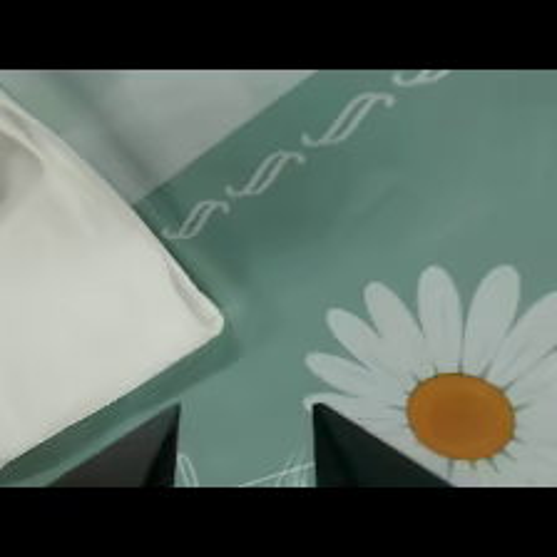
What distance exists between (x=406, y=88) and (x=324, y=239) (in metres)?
0.061

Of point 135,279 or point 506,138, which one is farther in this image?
point 135,279

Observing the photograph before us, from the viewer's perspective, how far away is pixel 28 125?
25.7 centimetres

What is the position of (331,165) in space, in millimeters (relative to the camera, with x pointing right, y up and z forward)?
(34, 54, 212)

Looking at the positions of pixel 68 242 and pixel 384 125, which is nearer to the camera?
pixel 384 125

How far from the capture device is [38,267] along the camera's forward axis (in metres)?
0.287

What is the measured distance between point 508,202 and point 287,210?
0.079 meters

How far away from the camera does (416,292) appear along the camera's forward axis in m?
0.218

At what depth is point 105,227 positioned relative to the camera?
0.262 meters

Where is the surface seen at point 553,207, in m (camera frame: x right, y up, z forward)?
(0.104, 0.034, 0.191)

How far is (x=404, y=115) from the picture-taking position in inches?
7.73

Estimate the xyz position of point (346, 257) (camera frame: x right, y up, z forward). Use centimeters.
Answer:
(4.1, 2.0, 22.2)

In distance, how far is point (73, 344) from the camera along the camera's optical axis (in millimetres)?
298

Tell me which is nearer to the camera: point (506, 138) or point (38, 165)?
point (506, 138)

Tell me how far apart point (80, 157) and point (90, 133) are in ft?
0.041

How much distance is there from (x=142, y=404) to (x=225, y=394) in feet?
0.164

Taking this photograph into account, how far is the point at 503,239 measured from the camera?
200mm

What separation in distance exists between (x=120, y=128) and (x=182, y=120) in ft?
0.099

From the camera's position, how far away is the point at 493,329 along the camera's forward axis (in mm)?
213

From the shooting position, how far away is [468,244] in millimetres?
205
